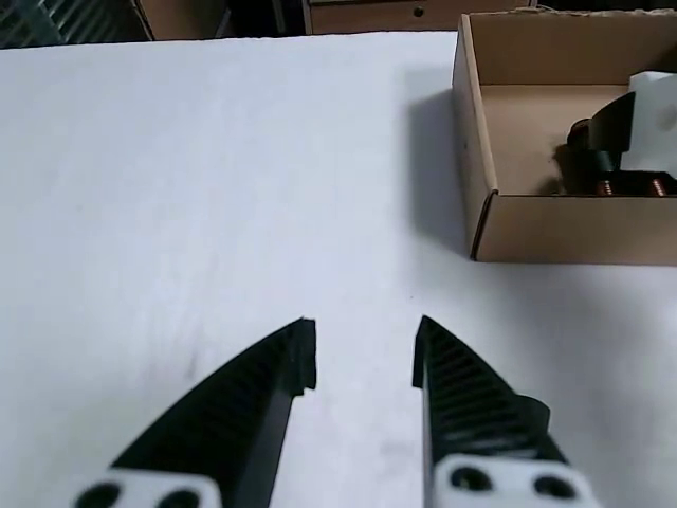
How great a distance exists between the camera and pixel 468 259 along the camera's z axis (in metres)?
0.25

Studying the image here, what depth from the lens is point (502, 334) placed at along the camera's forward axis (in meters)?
0.22

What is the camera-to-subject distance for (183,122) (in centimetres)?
33.2

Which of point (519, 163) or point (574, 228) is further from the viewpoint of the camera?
point (519, 163)

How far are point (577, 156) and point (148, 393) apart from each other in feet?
0.88

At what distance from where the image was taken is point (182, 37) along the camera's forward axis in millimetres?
1069

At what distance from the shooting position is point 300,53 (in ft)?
1.23

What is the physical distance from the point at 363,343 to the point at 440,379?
4.64 inches

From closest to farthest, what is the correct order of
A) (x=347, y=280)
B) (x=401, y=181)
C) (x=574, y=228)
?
(x=574, y=228), (x=347, y=280), (x=401, y=181)

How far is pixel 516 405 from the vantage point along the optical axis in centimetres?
9.7

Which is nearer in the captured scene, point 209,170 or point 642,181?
point 642,181

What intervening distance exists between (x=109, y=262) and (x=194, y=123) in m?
0.12

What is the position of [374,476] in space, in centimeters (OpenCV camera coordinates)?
(1.4, 8.8, 18.8)

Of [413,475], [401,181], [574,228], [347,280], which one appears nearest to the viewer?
[413,475]

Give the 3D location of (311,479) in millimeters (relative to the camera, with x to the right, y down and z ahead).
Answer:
(-11, 89, 189)

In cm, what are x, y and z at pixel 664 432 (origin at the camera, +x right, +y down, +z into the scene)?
(13.1, 7.2, 19.2)

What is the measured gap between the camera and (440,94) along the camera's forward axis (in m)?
0.34

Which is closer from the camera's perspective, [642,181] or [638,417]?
[638,417]

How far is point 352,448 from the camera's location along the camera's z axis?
195 mm

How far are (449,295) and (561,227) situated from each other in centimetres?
6.0

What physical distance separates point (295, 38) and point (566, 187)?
24.3cm

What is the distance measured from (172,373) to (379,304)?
102 mm

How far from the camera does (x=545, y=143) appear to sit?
0.30 metres
